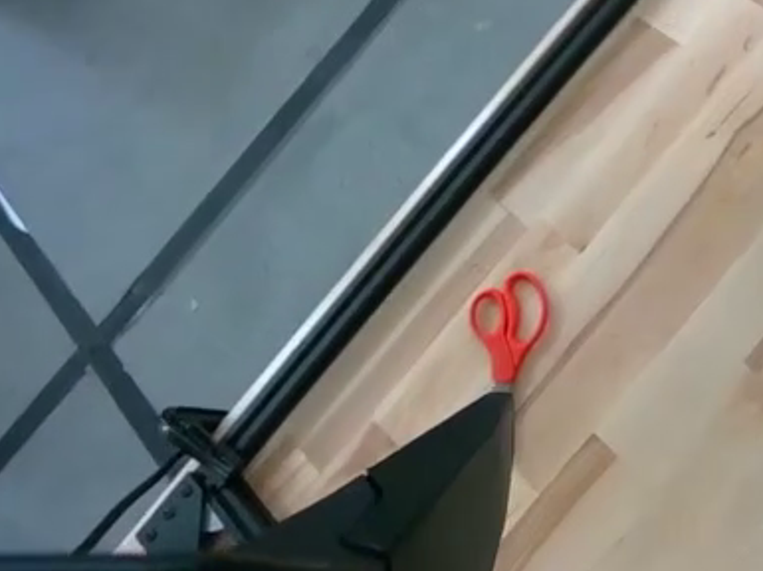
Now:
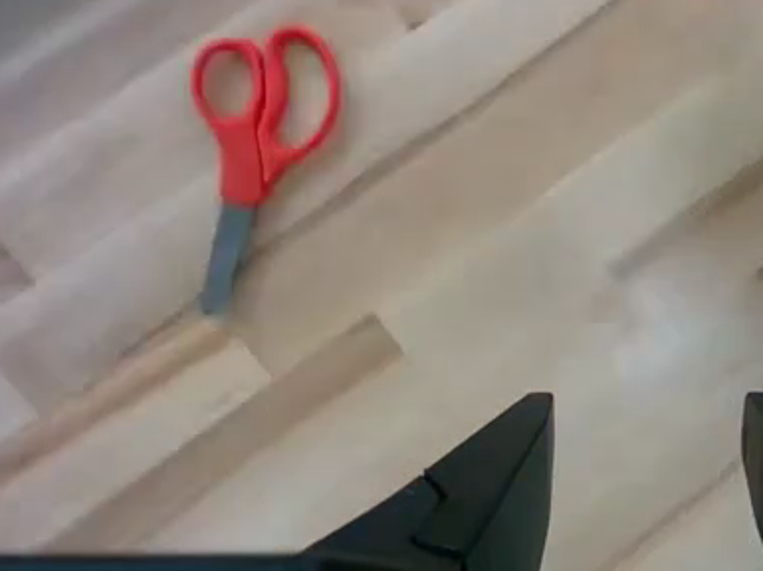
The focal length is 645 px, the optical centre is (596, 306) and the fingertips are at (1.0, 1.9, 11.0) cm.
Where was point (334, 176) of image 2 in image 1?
[553, 352]
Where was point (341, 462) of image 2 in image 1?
[590, 548]
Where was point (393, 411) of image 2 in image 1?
[618, 502]
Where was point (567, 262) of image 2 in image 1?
[713, 366]
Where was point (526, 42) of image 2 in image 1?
[649, 235]
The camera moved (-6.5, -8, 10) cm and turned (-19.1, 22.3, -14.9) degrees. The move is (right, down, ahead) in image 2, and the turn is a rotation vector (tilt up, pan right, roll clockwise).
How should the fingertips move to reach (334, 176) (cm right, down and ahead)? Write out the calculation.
In image 1: (553, 352)
Lens distortion: small
Corrected for the turn = (553, 352) rotated by (19.1, -22.3, 14.9) degrees = (292, 73)
Shift in y = 73 - 176 = -103 px
Pixels from centre = 73 - 306 = -233 px
Depth = (focal length × move down - pixels from centre × move ahead) / shift = (645 × (-8) - (-233) × 10) / (-103) = (-5160 - (-2330)) / (-103) = -2830 / (-103) = 27.5 cm
Right of the camera = (x - centre x) × depth / focal length = (334 - 596) × 27.5 / 645 = -11.2 cm
Down from the camera = (y - centre y) × depth / focal length = (176 - 306) × 27.5 / 645 = -5.5 cm
Offset = (right, down, depth) - fingertips = (-11.2, -5.5, 27.5) - (1.0, 1.9, 11.0) = (-12.2, -7.4, 16.5) cm
Would the fingertips close on that exact spot? no
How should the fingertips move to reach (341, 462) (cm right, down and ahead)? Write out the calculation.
In image 1: (590, 548)
Lens distortion: small
Corrected for the turn = (590, 548) rotated by (19.1, -22.3, 14.9) degrees = (296, 290)
Shift in y = 290 - 462 = -172 px
Pixels from centre = 290 - 306 = -16 px
Depth = (focal length × move down - pixels from centre × move ahead) / shift = (645 × (-8) - (-16) × 10) / (-172) = (-5160 - (-160)) / (-172) = -5000 / (-172) = 29.1 cm
Right of the camera = (x - centre x) × depth / focal length = (341 - 596) × 29.1 / 645 = -11.5 cm
Down from the camera = (y - centre y) × depth / focal length = (462 - 306) × 29.1 / 645 = 7.0 cm
Offset = (right, down, depth) - fingertips = (-11.5, 7.0, 29.1) - (1.0, 1.9, 11.0) = (-12.5, 5.1, 18.1) cm
Would the fingertips close on that exact spot? no
